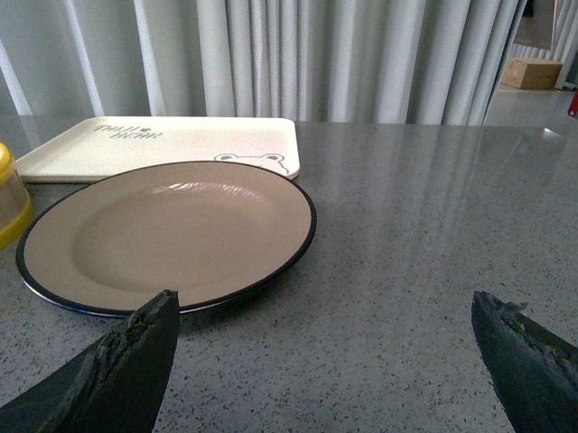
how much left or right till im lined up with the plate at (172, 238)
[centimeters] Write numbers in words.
left: eleven centimetres
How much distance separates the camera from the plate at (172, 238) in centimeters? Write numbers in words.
thirty-two centimetres
